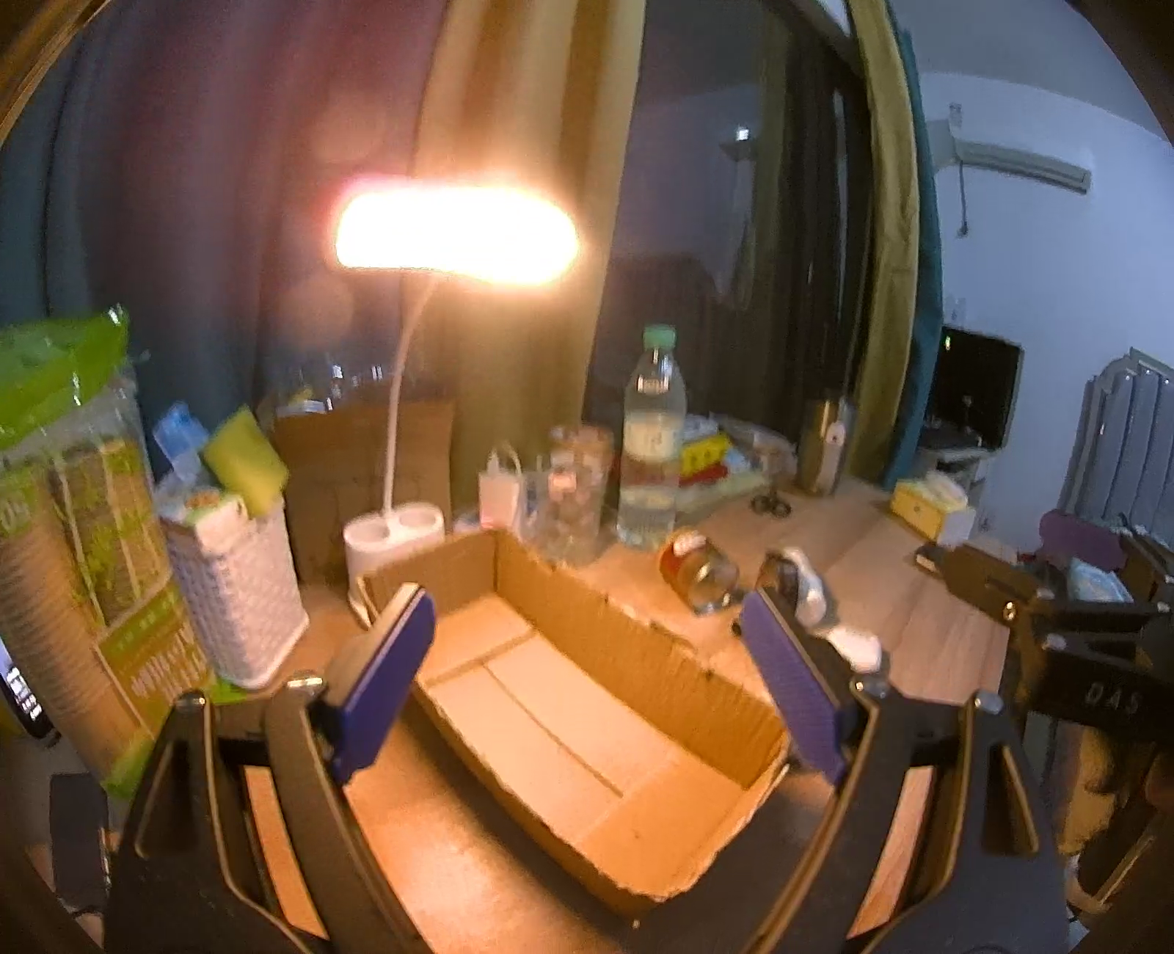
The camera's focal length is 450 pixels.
The white bottle, length end to end?
1: 473 millimetres 2: 238 millimetres
Answer:
2: 238 millimetres
Work out how far the cardboard box located at (625, 756) is from the camera's viewpoint.
1: 161 millimetres 2: 237 millimetres 3: 348 millimetres
Answer:
2: 237 millimetres
What's the distance from my viewpoint to the white basket?
1: 224 millimetres 2: 993 millimetres 3: 472 millimetres
Answer:
1: 224 millimetres
